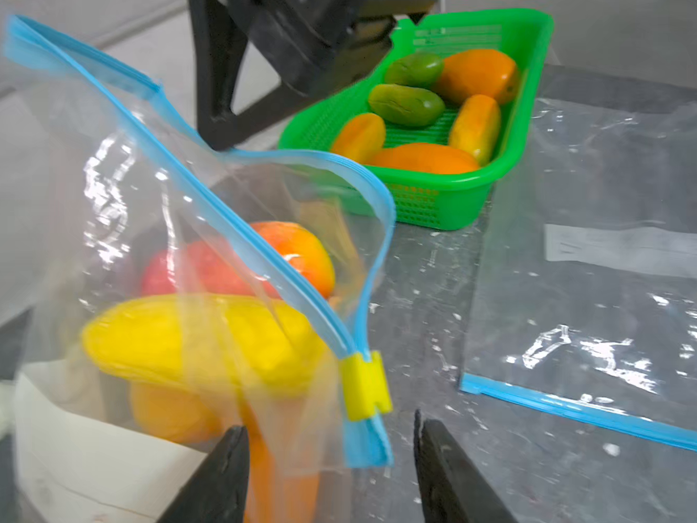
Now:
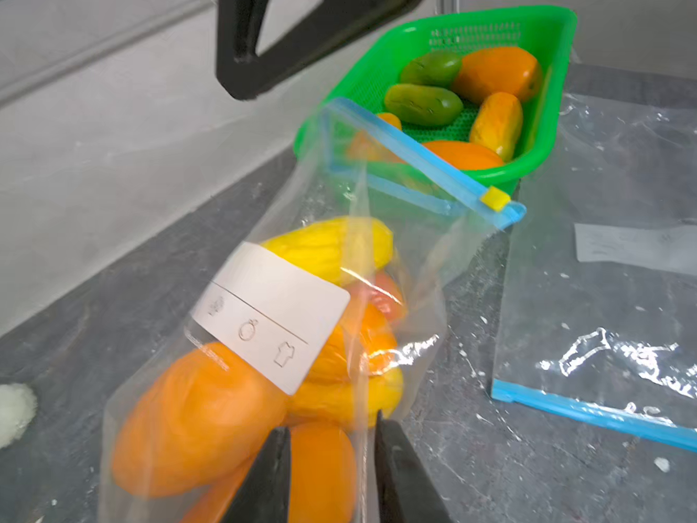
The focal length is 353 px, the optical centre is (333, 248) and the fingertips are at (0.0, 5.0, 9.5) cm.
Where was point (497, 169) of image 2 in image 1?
[470, 174]
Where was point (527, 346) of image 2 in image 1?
[496, 341]
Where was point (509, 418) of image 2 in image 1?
[477, 409]
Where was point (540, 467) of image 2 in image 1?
[503, 454]
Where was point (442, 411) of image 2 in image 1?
[416, 402]
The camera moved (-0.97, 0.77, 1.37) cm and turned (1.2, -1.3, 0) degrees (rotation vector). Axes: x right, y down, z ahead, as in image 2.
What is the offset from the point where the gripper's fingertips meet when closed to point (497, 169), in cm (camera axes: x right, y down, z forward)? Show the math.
Match in image 1: (470, 174)
Lens distortion: small
With the camera's turn undone = (470, 174) rotated by (-1.2, 1.3, 0) degrees = (479, 181)
Shift in x = 479 − 497 = -18 px
Pixels from centre = 479 − 333 = 146 px
Depth = (focal length × move right − pixels from centre × move ahead) ÷ shift = (353 × (-0.97) − 146 × 1.37) ÷ (-18) = (-342.41 − 200.02) ÷ (-18) = -542.43 ÷ (-18) = 30.1 cm
Right of the camera ≈ 14.0 cm
Down from the camera ≈ -6.4 cm
From the fingertips = (right, down, depth) − fingertips = (14.0, -6.4, 30.1) − (0.0, 5.0, 9.5) = (14.0, -11.4, 20.6) cm
Between the fingers? no
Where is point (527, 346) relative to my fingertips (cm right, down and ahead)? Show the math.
Match in image 1: (496, 341)
Lens distortion: small
With the camera's turn undone = (496, 341) rotated by (-1.2, 1.3, 0) degrees = (507, 350)
Shift in x = 507 − 527 = -20 px
Pixels from centre = 507 − 333 = 174 px
Depth = (focal length × move right − pixels from centre × move ahead) ÷ shift = (353 × (-0.97) − 174 × 1.37) ÷ (-20) = (-342.41 − 238.38) ÷ (-20) = -580.79 ÷ (-20) = 29.0 cm
Right of the camera ≈ 16.0 cm
Down from the camera ≈ 7.5 cm
From the fingertips = (right, down, depth) − fingertips = (16.0, 7.5, 29.0) − (0.0, 5.0, 9.5) = (16.0, 2.5, 19.5) cm
Between the fingers? no
